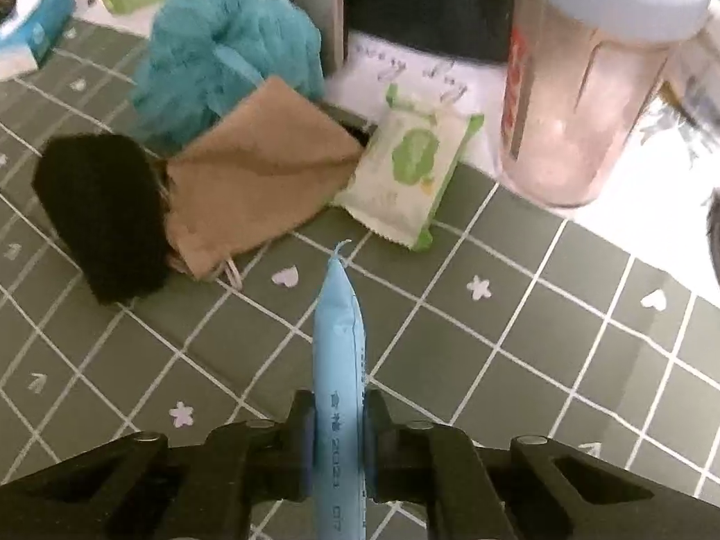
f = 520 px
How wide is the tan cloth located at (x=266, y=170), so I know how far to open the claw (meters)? 0.072 meters wide.
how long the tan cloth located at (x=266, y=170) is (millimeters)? I'd say 110 millimeters.
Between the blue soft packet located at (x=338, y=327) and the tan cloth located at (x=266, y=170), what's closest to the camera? Going with the blue soft packet.
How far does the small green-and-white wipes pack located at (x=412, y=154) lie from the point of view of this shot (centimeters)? The camera is 28.6 centimeters from the small green-and-white wipes pack located at (x=412, y=154).
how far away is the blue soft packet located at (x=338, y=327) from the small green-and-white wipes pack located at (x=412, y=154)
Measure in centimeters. 17.5 centimeters or so.
